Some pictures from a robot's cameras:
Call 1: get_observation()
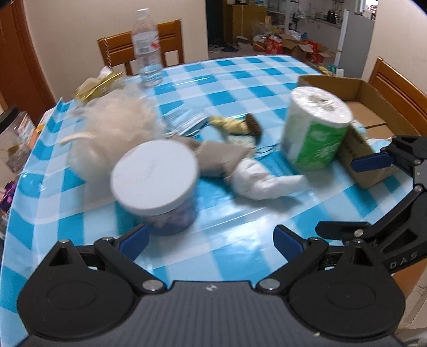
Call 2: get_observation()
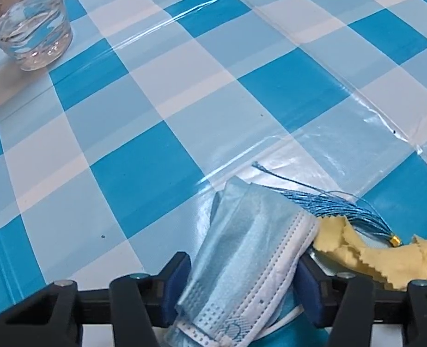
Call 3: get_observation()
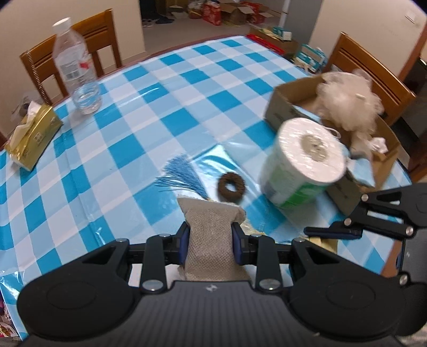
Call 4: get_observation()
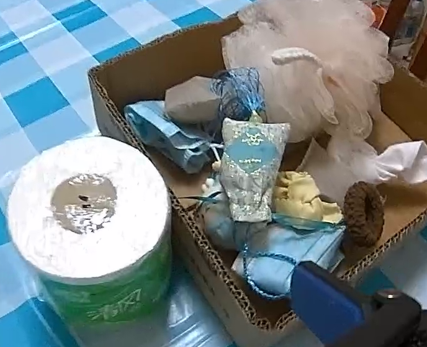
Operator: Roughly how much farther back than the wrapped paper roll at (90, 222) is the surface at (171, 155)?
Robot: About 4.8 inches.
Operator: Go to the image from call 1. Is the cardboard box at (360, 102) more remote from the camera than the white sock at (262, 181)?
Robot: Yes.
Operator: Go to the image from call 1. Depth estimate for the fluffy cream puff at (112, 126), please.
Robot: About 8.7 inches.
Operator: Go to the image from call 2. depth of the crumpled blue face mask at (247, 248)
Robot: About 5.3 inches.
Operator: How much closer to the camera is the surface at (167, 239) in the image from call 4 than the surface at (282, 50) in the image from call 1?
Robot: 91.1 inches.
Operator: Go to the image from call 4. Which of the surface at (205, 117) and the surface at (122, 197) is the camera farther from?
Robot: The surface at (205, 117).
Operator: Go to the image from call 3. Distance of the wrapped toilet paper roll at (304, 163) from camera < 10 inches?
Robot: Yes.
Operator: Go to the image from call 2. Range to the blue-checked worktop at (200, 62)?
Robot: About 9.5 inches.
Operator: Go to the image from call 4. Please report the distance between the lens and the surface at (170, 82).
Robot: About 17.0 inches.
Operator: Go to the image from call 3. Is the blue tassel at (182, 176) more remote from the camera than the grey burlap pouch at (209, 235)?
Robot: Yes.
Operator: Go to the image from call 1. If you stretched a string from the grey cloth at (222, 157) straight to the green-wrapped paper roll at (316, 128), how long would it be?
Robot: About 5.4 inches.
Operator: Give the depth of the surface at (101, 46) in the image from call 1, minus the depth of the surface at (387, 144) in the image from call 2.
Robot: 17.7 inches.
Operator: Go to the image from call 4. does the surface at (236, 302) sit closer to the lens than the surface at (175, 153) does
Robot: Yes.
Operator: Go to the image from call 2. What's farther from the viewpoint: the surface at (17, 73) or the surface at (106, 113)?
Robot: The surface at (17, 73).
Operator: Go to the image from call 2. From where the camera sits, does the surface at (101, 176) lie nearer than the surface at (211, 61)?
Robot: Yes.
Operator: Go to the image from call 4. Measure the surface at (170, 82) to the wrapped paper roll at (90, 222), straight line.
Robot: About 8.3 inches.
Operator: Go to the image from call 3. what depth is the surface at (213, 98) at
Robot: About 15.7 inches.
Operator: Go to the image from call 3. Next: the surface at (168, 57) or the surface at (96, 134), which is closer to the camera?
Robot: The surface at (96, 134).
